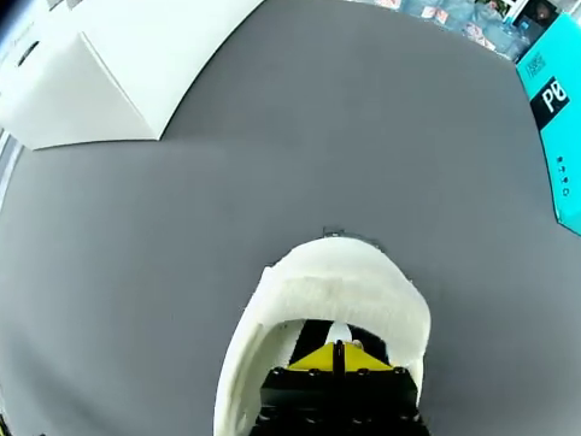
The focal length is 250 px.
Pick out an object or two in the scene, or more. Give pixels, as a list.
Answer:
- padded white collar [341, 286]
- shoebox [144, 52]

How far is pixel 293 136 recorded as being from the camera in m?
0.20

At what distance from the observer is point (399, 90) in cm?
20.8

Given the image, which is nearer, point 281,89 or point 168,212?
point 168,212

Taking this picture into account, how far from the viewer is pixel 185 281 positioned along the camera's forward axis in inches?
6.65

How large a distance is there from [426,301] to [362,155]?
0.392ft

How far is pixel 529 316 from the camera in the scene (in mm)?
135

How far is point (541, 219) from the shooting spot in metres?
0.16

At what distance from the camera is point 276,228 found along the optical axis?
17.5 centimetres

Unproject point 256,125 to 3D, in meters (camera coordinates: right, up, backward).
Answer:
(-0.031, 0.077, -0.202)

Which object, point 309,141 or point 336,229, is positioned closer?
point 336,229

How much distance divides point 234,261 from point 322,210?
0.07 m

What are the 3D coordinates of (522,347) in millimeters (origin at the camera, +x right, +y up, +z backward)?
(197, -108, -127)

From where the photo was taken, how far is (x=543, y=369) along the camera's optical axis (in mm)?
114

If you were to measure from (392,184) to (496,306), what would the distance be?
132mm

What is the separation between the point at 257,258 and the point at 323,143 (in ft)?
0.33

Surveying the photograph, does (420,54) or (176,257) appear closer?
(176,257)

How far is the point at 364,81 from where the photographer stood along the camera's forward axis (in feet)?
0.70
